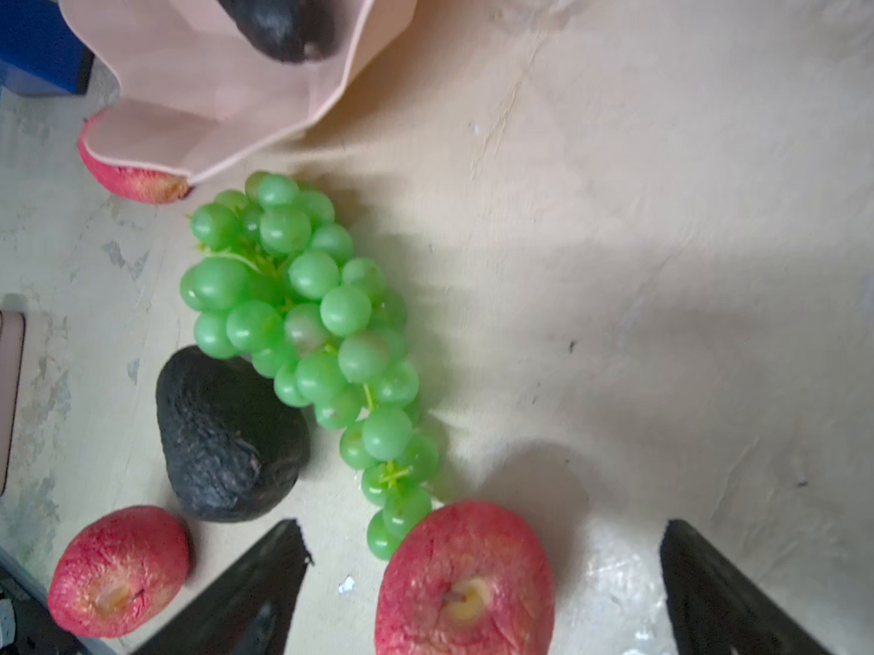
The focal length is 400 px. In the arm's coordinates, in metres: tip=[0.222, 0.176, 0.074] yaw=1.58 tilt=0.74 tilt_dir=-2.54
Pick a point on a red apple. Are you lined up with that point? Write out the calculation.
Red apple: pixel (467, 595)
Spot straight below the gripper: (552, 485)
Error right in the picture ≈ -0.013 m
Error up in the picture ≈ -0.021 m
Picture right, in the arm's axes = (cos(yaw), sin(yaw)) = (cos(1.58), sin(1.58)) = (-0.009, 1.000)
Picture up, in the arm's axes = (-sin(yaw), cos(yaw)) = (-1.000, -0.009)
Move = error right × picture right + error up × picture up = -0.013 × (-0.009, 1.000) + (-0.021) × (-1.000, -0.009) = (0.021, -0.013) m
New position = tip + move = (0.222, 0.176) + (0.021, -0.013) = (0.243, 0.163) m
Distance to move = √(0.021² + (-0.013)²) = 0.025 m
Lined up (within 0.02 m)? 0.025 ≥ 0.02, so no
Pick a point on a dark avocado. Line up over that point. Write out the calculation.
Dark avocado: pixel (235, 437)
Spot straight below the gripper: (552, 485)
Error right in the picture ≈ -0.123 m
Error up in the picture ≈ 0.014 m
Picture right, in the arm's axes = (cos(yaw), sin(yaw)) = (cos(1.58), sin(1.58)) = (-0.009, 1.000)
Picture up, in the arm's axes = (-sin(yaw), cos(yaw)) = (-1.000, -0.009)
Move = error right × picture right + error up × picture up = -0.123 × (-0.009, 1.000) + 0.014 × (-1.000, -0.009) = (-0.013, -0.123) m
New position = tip + move = (0.222, 0.176) + (-0.013, -0.123) = (0.209, 0.053) m
Distance to move = √((-0.013)² + (-0.123)²) = 0.124 m
Already lined up (within 0.02 m)? 0.124 ≥ 0.02, so no
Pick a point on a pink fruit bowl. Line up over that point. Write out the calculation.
Pink fruit bowl: pixel (211, 101)
Spot straight below the gripper: (552, 485)
Error right in the picture ≈ -0.179 m
Error up in the picture ≈ 0.179 m
Picture right, in the arm's axes = (cos(yaw), sin(yaw)) = (cos(1.58), sin(1.58)) = (-0.009, 1.000)
Picture up, in the arm's axes = (-sin(yaw), cos(yaw)) = (-1.000, -0.009)
Move = error right × picture right + error up × picture up = -0.179 × (-0.009, 1.000) + 0.179 × (-1.000, -0.009) = (-0.177, -0.181) m
New position = tip + move = (0.222, 0.176) + (-0.177, -0.181) = (0.045, -0.005) m
Distance to move = √((-0.177)² + (-0.181)²) = 0.253 m
Already lined up (within 0.02 m)? 0.253 ≥ 0.02, so no
